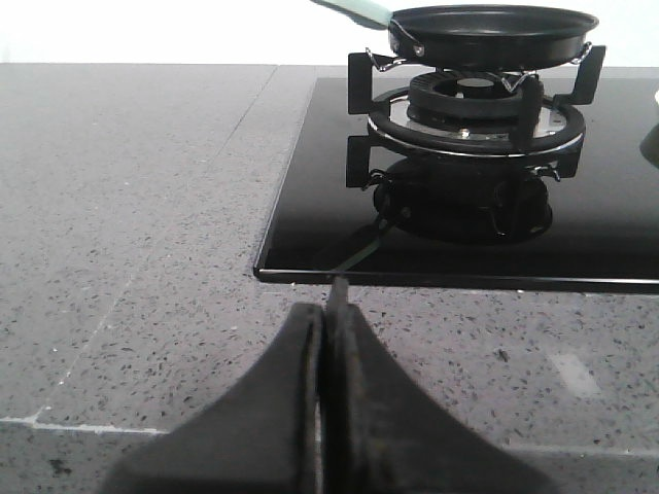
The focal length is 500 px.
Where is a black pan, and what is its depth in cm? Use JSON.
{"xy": [557, 40], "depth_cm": 33.6}
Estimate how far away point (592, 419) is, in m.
0.172
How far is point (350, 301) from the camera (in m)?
0.230
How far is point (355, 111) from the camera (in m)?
0.423
